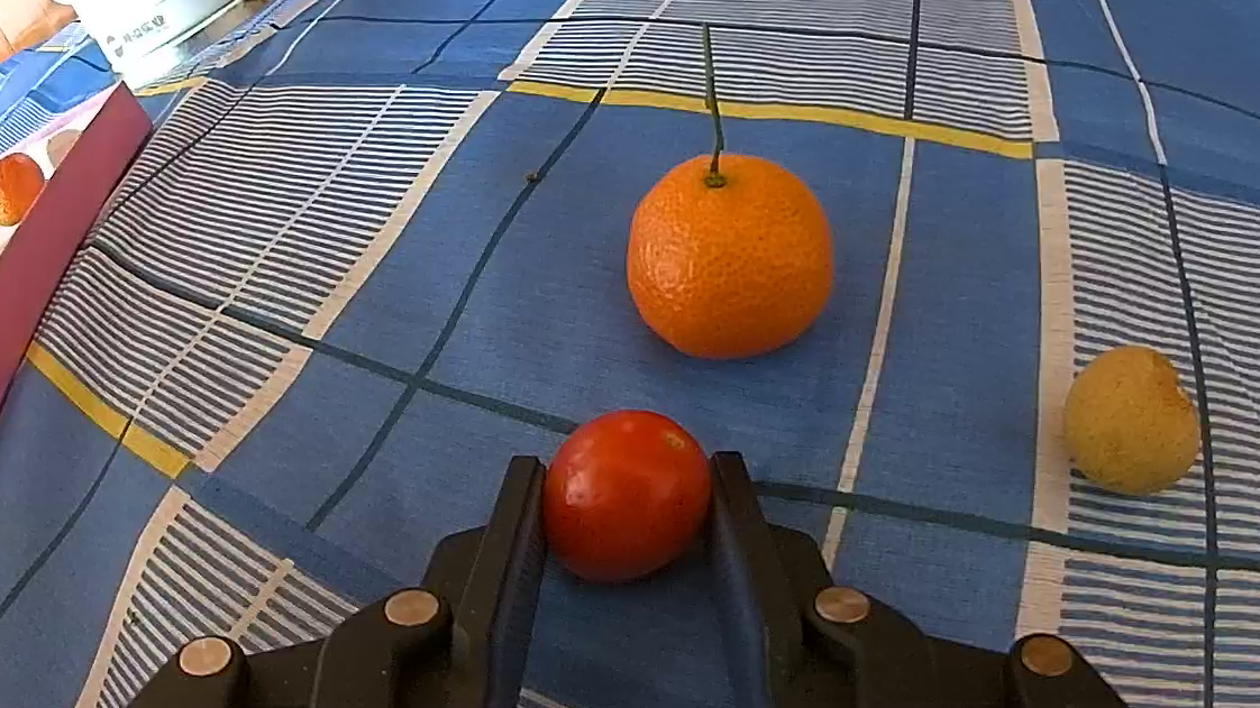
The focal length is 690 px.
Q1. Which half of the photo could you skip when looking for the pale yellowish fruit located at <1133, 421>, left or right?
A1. Left.

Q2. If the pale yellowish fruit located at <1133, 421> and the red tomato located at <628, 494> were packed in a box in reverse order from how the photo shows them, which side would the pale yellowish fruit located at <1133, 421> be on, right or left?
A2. Left.

